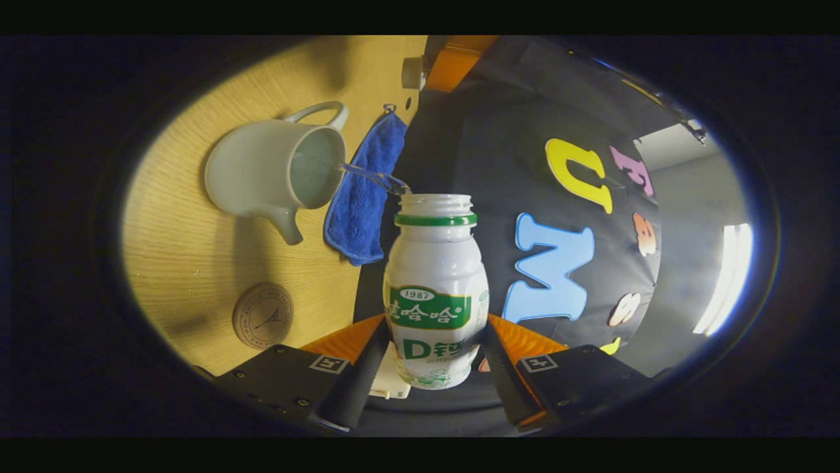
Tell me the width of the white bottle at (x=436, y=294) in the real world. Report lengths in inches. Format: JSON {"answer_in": 2.2}
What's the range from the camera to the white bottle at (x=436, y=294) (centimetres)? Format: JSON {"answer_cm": 9.9}
